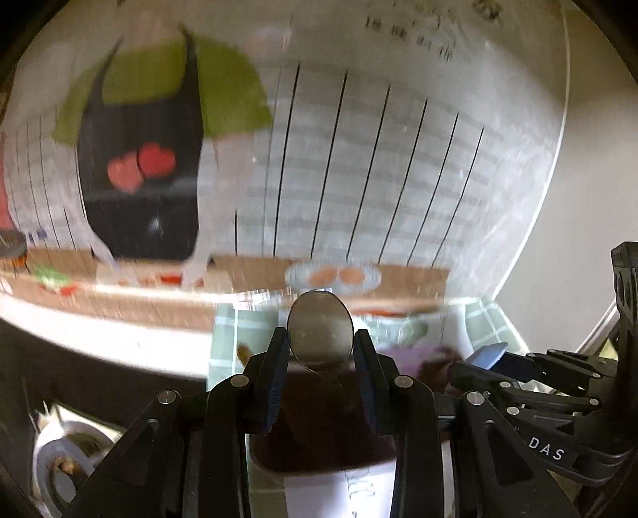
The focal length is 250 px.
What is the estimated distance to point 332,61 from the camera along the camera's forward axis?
15.0 cm

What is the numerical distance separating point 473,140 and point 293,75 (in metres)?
0.197

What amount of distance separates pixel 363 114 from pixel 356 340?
18.6 cm

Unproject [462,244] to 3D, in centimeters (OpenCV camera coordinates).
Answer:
(19.1, -3.3, 28.7)

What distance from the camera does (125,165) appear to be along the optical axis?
0.169 m

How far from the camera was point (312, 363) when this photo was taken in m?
0.121

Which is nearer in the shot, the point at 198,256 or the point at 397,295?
the point at 198,256

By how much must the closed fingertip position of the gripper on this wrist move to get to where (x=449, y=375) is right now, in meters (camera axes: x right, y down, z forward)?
(0.089, 0.039, 0.010)

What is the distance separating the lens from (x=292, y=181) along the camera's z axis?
214 millimetres

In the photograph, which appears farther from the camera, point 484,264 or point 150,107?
point 484,264

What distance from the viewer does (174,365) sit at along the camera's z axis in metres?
0.243

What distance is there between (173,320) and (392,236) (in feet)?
0.960

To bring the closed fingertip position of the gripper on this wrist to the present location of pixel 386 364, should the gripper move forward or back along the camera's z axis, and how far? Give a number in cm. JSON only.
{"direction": "back", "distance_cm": 4.0}

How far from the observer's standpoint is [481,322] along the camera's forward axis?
33.2cm

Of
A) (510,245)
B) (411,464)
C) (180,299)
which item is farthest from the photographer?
(510,245)

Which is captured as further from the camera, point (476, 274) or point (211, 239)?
point (476, 274)

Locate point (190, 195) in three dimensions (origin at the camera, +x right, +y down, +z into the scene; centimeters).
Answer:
(-12.4, -7.0, 20.4)

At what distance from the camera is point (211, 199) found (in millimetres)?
211

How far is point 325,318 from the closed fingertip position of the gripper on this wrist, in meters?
0.009

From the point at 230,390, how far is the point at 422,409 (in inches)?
2.49

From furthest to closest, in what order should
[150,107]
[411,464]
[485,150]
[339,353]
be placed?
[485,150], [150,107], [339,353], [411,464]

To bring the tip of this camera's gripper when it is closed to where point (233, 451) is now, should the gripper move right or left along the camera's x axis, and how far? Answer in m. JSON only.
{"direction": "left", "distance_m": 0.022}

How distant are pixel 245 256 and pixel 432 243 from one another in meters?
0.222

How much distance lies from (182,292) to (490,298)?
0.484 m

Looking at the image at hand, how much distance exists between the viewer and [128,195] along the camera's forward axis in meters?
0.187

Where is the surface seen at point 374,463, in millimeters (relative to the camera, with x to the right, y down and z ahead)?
(34, 122, 115)

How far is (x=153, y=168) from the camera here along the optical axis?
179 millimetres
